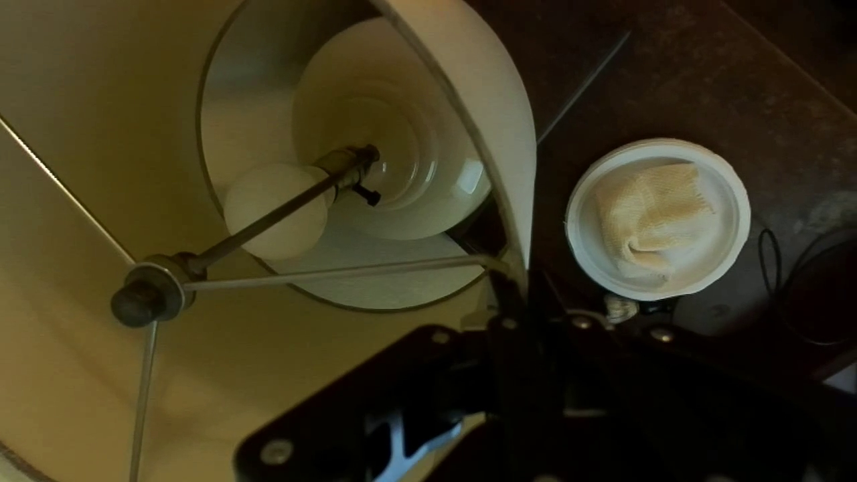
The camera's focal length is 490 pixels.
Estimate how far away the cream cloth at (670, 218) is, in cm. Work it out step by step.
True size ≈ 15.9 cm
Endpoints: (604, 241), (710, 205)
Size in the image = √((710 − 604)² + (241 − 205)²) = 112 px
Distance = focal length × true size / size in the image = 490 × 15.9 / 112 = 69.6 cm
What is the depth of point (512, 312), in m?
0.14
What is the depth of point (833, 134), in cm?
67.1
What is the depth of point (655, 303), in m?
0.81
